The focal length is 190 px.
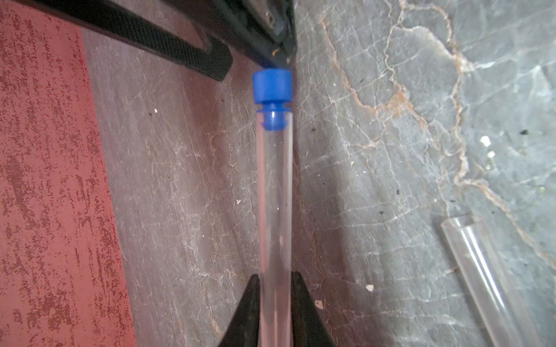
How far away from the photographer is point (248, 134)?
17.1 cm

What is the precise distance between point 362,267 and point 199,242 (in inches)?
7.42

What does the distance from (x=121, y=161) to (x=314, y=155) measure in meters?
0.395

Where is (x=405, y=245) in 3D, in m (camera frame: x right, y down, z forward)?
(0.072, 0.039, 0.110)

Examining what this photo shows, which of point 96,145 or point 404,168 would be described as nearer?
point 404,168

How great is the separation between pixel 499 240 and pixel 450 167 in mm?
35

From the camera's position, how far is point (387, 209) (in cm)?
11.3

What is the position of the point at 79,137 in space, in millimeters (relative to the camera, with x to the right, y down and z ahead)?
(-432, -73, 427)

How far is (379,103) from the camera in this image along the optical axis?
0.110m

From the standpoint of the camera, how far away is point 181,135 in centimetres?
23.6

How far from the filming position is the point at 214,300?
9.20 inches

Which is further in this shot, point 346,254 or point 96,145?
point 96,145

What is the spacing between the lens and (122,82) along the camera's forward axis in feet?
1.062

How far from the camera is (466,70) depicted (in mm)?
88

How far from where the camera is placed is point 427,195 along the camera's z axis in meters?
0.102

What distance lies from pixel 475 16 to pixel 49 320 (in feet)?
2.221

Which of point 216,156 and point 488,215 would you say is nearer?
point 488,215

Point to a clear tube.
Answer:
(275, 194)
